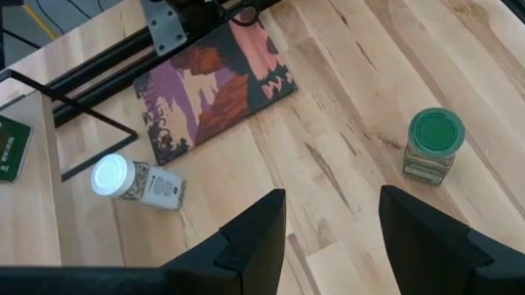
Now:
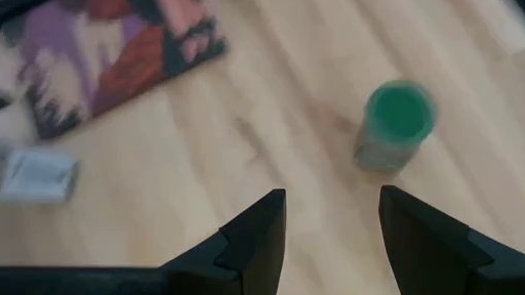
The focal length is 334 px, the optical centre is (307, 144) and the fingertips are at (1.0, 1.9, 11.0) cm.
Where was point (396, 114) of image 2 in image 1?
[432, 134]
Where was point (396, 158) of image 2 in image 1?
[437, 170]
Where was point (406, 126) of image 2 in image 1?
[440, 142]
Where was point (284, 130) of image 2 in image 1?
[343, 151]
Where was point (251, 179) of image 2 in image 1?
[318, 192]
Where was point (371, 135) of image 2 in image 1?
[415, 153]
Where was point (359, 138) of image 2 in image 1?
[406, 155]
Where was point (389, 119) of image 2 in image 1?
[426, 137]
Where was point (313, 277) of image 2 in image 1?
[374, 276]
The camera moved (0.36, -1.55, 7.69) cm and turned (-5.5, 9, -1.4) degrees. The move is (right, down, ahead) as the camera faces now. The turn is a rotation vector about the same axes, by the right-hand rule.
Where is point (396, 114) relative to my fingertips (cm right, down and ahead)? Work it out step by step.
In image 1: (432, 134)
Lens distortion: small
Without the rotation = (432, 134) rotated by (5.5, -9, 1.4) degrees = (376, 105)
Parallax in x = 376 - 396 = -20 px
Pixels from centre = 376 - 307 = 69 px
Depth = (focal length × move right - pixels from centre × move ahead) / parallax = (334 × 0.36 - 69 × 7.69) / (-20) = (120.24 - 530.61) / (-20) = -410.37 / (-20) = 20.5 cm
Right of the camera = (x - centre x) × depth / focal length = (396 - 307) × 20.5 / 334 = 5.5 cm
Down from the camera = (y - centre y) × depth / focal length = (114 - 144) × 20.5 / 334 = -1.8 cm
Offset = (right, down, depth) - fingertips = (5.5, -1.8, 20.5) - (1.0, 1.9, 11.0) = (4.5, -3.7, 9.5) cm
Is that point where the fingertips would close? no
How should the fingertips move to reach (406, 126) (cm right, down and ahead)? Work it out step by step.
In image 1: (440, 142)
Lens distortion: small
Without the rotation = (440, 142) rotated by (5.5, -9, 1.4) degrees = (383, 113)
Parallax in x = 383 - 406 = -23 px
Pixels from centre = 383 - 307 = 76 px
Depth = (focal length × move right - pixels from centre × move ahead) / parallax = (334 × 0.36 - 76 × 7.69) / (-23) = (120.24 - 584.44) / (-23) = -464.2 / (-23) = 20.2 cm
Right of the camera = (x - centre x) × depth / focal length = (406 - 307) × 20.2 / 334 = 6.0 cm
Down from the camera = (y - centre y) × depth / focal length = (126 - 144) × 20.2 / 334 = -1.1 cm
Offset = (right, down, depth) - fingertips = (6.0, -1.1, 20.2) - (1.0, 1.9, 11.0) = (5.0, -3.0, 9.2) cm
Is that point where the fingertips would close? no
